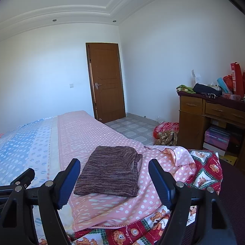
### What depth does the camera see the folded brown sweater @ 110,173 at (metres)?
0.349 m

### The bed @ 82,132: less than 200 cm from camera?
Yes

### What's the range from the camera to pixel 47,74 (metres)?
1.991 m

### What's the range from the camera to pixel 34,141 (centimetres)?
72.1 cm

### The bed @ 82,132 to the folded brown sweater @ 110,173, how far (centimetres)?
54.8 cm

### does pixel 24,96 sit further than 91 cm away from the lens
Yes

